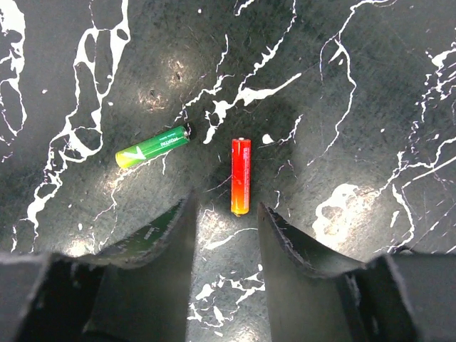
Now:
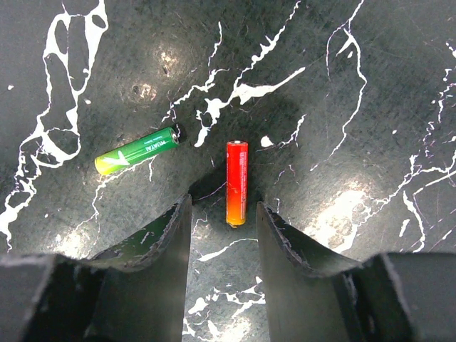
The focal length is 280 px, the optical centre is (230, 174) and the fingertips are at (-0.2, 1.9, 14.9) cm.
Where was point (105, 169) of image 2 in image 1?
[125, 163]
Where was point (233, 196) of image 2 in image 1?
[237, 187]
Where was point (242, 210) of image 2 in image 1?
[245, 201]
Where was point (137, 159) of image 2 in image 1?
[152, 154]
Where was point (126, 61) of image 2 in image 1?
[145, 68]
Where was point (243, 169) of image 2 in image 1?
[246, 163]
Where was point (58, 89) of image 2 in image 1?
[85, 93]
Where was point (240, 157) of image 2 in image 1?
[244, 152]
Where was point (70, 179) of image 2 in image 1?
[93, 172]
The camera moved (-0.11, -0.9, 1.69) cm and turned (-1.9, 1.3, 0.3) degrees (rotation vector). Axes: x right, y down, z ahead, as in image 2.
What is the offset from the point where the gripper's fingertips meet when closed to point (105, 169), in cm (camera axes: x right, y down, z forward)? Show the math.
In image 1: (125, 163)
Lens distortion: small
Corrected for the turn = (125, 163) rotated by (1.9, -1.3, -0.3) degrees = (117, 154)
Parallax in y = 154 - 169 = -15 px
Pixels from centre = 154 - 174 = -20 px
Depth = (focal length · move down - pixels from centre · move ahead) / parallax = (280 · (-0.9) - (-20) · 1.69) / (-15) = (-252 - (-33.8)) / (-15) = -218.2 / (-15) = 14.5 cm
Right of the camera = (x - centre x) · depth / focal length = (105 - 230) · 14.5 / 280 = -6.5 cm
Down from the camera = (y - centre y) · depth / focal length = (169 - 174) · 14.5 / 280 = -0.3 cm
From the fingertips = (right, down, depth) - fingertips = (-6.5, -0.3, 14.5) - (-0.2, 1.9, 14.9) = (-6.3, -2.2, -0.4) cm
Would closing now pinch that exact spot? no
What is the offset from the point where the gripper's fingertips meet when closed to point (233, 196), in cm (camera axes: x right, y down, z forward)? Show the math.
In image 1: (237, 187)
Lens distortion: small
Corrected for the turn = (237, 187) rotated by (1.9, -1.3, -0.3) degrees = (231, 178)
Parallax in y = 178 - 196 = -18 px
Pixels from centre = 178 - 174 = 4 px
Depth = (focal length · move down - pixels from centre · move ahead) / parallax = (280 · (-0.9) - 4 · 1.69) / (-18) = (-252 - 6.76) / (-18) = -258.76 / (-18) = 14.4 cm
Right of the camera = (x - centre x) · depth / focal length = (233 - 230) · 14.4 / 280 = 0.2 cm
Down from the camera = (y - centre y) · depth / focal length = (196 - 174) · 14.4 / 280 = 1.1 cm
From the fingertips = (right, down, depth) - fingertips = (0.2, 1.1, 14.4) - (-0.2, 1.9, 14.9) = (0.4, -0.8, -0.5) cm
Would closing now pinch that exact spot? yes
